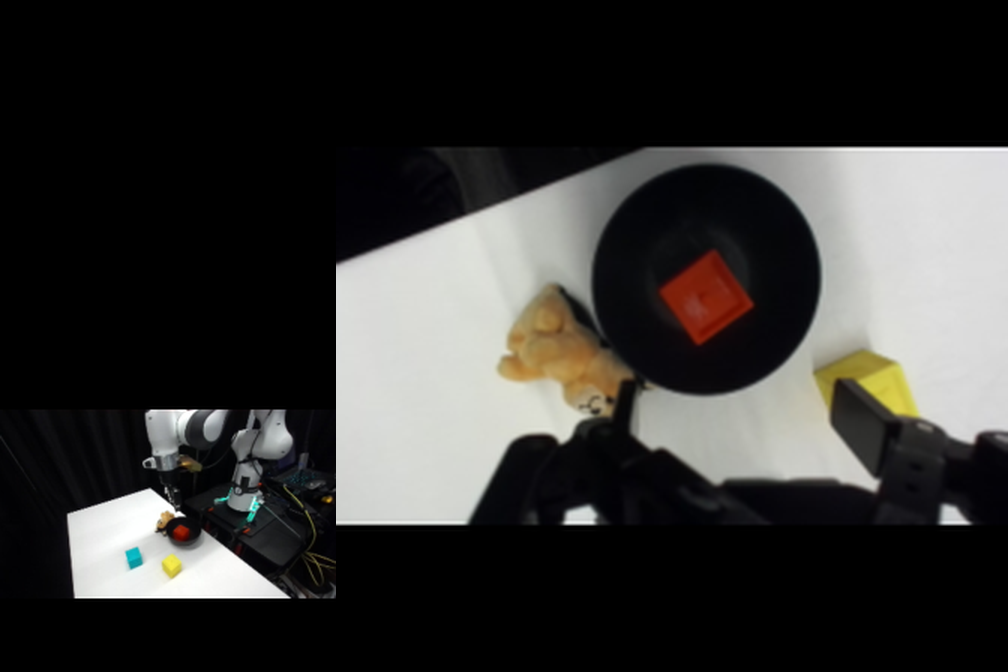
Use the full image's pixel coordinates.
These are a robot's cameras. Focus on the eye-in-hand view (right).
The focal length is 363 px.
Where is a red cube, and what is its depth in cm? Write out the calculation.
Position in the image: (709, 295)
Edge pixels: (678, 318), (733, 276)
Span in pixels = √((733 − 678)² + (318 − 276)²) = 69 px
Actual span ≈ 6.1 cm
Depth = focal length × actual span ÷ span in pixels = 363 × 6.1 ÷ 69 = 32.1 cm
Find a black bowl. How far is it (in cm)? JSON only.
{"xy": [637, 247], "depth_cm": 31.8}
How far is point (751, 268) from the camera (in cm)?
33.4
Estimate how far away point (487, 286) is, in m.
0.336
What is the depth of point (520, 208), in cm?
32.3
